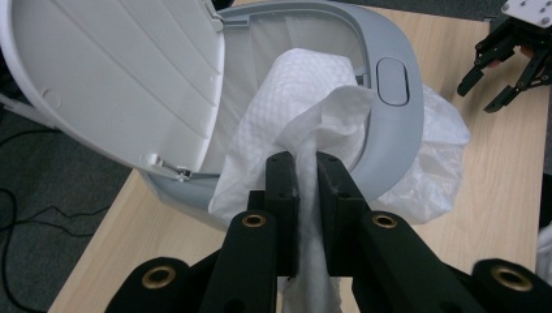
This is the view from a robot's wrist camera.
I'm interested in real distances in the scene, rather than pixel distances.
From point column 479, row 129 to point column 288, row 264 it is 46.8 cm.
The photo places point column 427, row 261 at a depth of 5.6 cm.
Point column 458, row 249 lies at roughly 36.9 cm from the camera.
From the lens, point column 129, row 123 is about 15.6 cm away.
